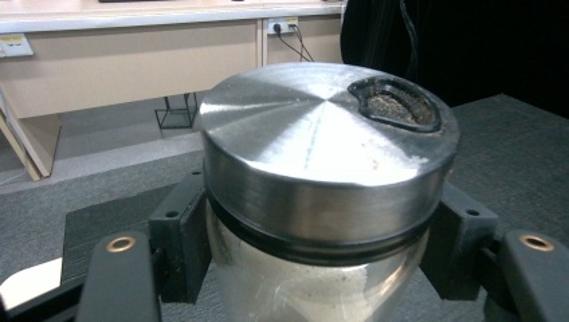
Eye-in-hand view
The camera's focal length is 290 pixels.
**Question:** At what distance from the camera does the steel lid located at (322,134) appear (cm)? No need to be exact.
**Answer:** approximately 6 centimeters

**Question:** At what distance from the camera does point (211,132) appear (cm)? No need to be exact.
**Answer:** approximately 6 centimeters

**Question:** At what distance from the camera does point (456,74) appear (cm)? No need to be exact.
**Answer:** approximately 120 centimeters

